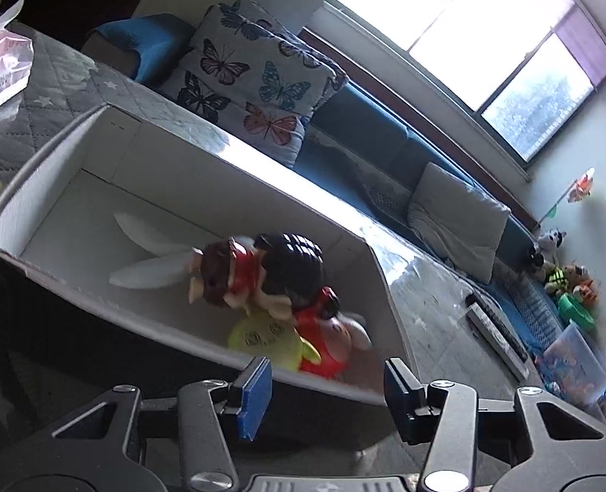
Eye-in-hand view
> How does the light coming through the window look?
Very bright and overexposed
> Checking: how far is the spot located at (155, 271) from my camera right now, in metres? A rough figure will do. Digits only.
0.25
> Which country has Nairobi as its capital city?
Kenya
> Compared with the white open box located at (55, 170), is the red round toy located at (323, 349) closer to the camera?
No.
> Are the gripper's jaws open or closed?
Open
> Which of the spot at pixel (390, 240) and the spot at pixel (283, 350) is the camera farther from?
spot at pixel (390, 240)
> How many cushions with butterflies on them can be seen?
There is one cushion with butterflies on it.
